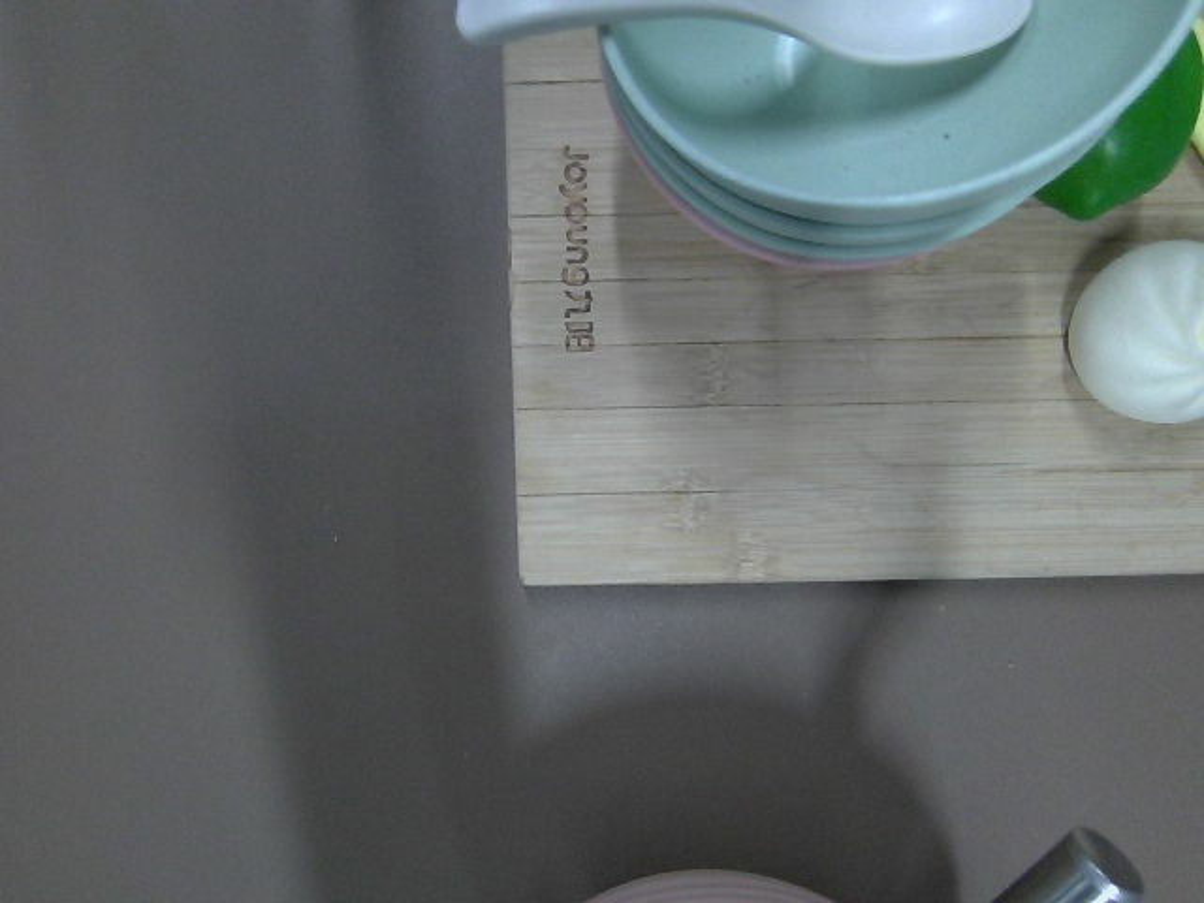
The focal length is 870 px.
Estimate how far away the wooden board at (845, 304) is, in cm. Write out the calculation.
Physical size: about 19.8 cm
Opposite edges: (511, 309), (1070, 301)
Apparent size = sqrt((1070 - 511)^2 + (309 - 301)^2) = 559 px
Distance = focal length * physical size / apparent size = 870 * 19.8 / 559 = 30.8 cm
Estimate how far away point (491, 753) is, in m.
0.335
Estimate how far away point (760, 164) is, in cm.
23.9
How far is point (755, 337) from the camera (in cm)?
31.1
